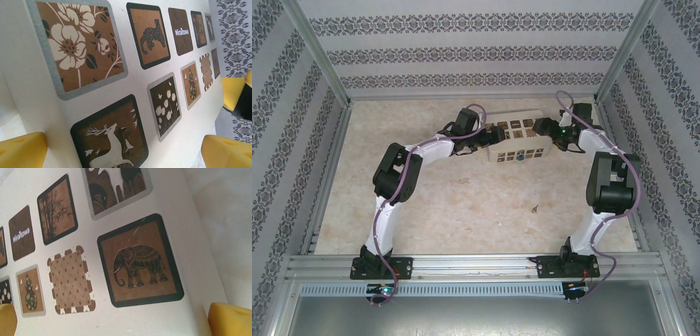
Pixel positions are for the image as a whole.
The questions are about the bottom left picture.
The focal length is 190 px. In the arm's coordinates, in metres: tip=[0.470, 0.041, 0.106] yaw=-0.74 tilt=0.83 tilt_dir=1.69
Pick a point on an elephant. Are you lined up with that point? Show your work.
Elephant: at (140, 261)
Going straight down, the gripper lands at: (126, 307)
Gap right in the image ≈ 0.008 m
Gap up in the image ≈ 0.025 m
Image right, in the arm's axes = (cos(yaw), sin(yaw)) = (cos(-0.74), sin(-0.74)) = (0.738, -0.674)
Image up, in the arm's axes = (-sin(yaw), cos(yaw)) = (0.674, 0.738)
Move = gap right * image right + gap up * image up = 0.008 * (0.738, -0.674) + 0.025 * (0.674, 0.738) = (0.023, 0.013) m
New position = tip + move = (0.470, 0.041) + (0.023, 0.013) = (0.493, 0.054) m
Length of the move = sqrt(0.023^2 + 0.013^2) = 0.026 m
Lined up (within 0.02 m)? 0.026 >= 0.02, so no
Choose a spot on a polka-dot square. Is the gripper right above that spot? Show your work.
Polka-dot square: at (70, 279)
Going straight down, the gripper lands at: (126, 307)
Gap right in the image ≈ -0.045 m
Gap up in the image ≈ 0.011 m
Image right, in the arm's axes = (cos(yaw), sin(yaw)) = (cos(-0.74), sin(-0.74)) = (0.738, -0.674)
Image up, in the arm's axes = (-sin(yaw), cos(yaw)) = (0.674, 0.738)
Move = gap right * image right + gap up * image up = -0.045 * (0.738, -0.674) + 0.011 * (0.674, 0.738) = (-0.026, 0.038) m
New position = tip + move = (0.470, 0.041) + (-0.026, 0.038) = (0.444, 0.079) m
Length of the move = sqrt((-0.026)^2 + 0.038^2) = 0.046 m
Lined up (within 0.02 m)? 0.046 >= 0.02, so no
